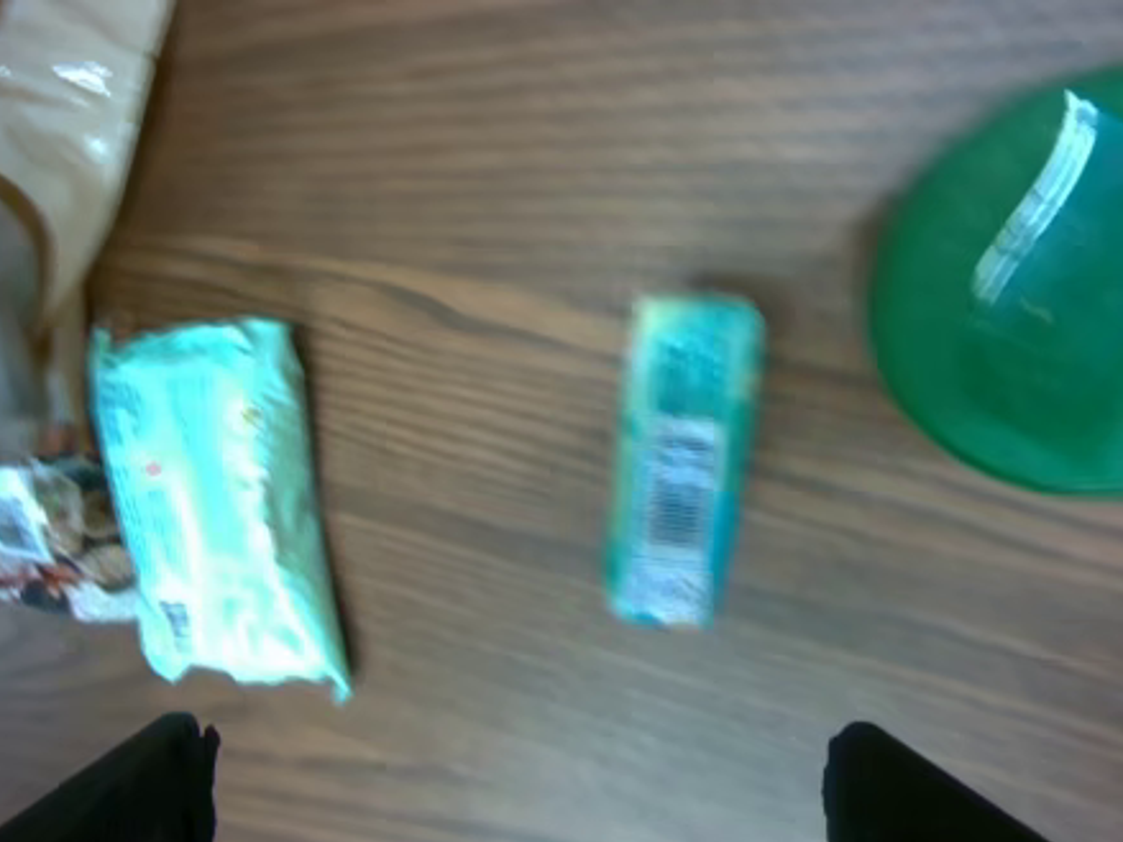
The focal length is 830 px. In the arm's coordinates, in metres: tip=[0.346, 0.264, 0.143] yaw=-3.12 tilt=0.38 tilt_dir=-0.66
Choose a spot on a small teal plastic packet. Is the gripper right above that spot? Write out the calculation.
Small teal plastic packet: pixel (699, 331)
Spot straight below the gripper: (674, 534)
Gap right in the image ≈ 0.003 m
Gap up in the image ≈ 0.044 m
Image right, in the arm's axes = (cos(yaw), sin(yaw)) = (cos(-3.12), sin(-3.12)) = (-1.000, -0.022)
Image up, in the arm's axes = (-sin(yaw), cos(yaw)) = (0.022, -1.000)
Move = gap right × image right + gap up × image up = 0.003 × (-1.000, -0.022) + 0.044 × (0.022, -1.000) = (-0.002, -0.044) m
New position = tip + move = (0.346, 0.264) + (-0.002, -0.044) = (0.344, 0.220) m
Length of the move = √((-0.002)² + (-0.044)²) = 0.044 m
Lined up (within 0.02 m)? 0.044 ≥ 0.02, so no
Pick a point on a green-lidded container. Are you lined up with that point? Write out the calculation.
Green-lidded container: pixel (1116, 293)
Spot straight below the gripper: (674, 534)
Gap right in the image ≈ 0.070 m
Gap up in the image ≈ 0.052 m
Image right, in the arm's axes = (cos(yaw), sin(yaw)) = (cos(-3.12), sin(-3.12)) = (-1.000, -0.022)
Image up, in the arm's axes = (-sin(yaw), cos(yaw)) = (0.022, -1.000)
Move = gap right × image right + gap up × image up = 0.070 × (-1.000, -0.022) + 0.052 × (0.022, -1.000) = (-0.069, -0.054) m
New position = tip + move = (0.346, 0.264) + (-0.069, -0.054) = (0.277, 0.210) m
Length of the move = √((-0.069)² + (-0.054)²) = 0.088 m
Lined up (within 0.02 m)? 0.088 ≥ 0.02, so no
